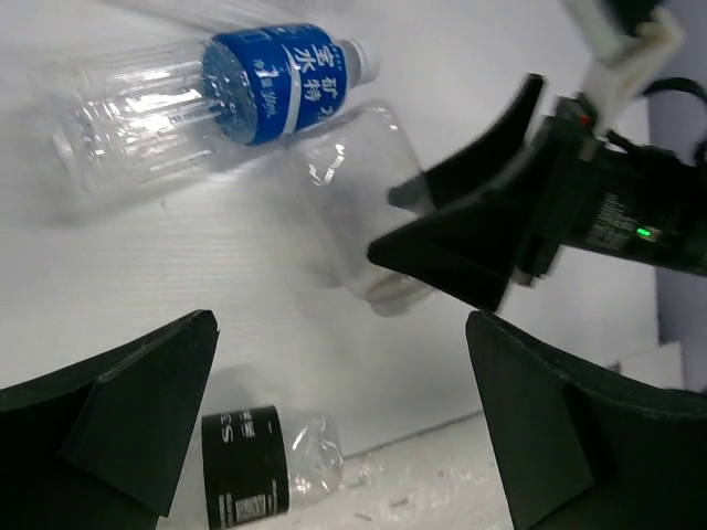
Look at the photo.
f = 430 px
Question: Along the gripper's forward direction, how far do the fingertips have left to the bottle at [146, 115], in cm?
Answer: Approx. 15.1 centimetres.

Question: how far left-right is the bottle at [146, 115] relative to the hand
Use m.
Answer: Best guess: 0.118 metres left.

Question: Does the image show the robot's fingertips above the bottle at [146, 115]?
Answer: No.

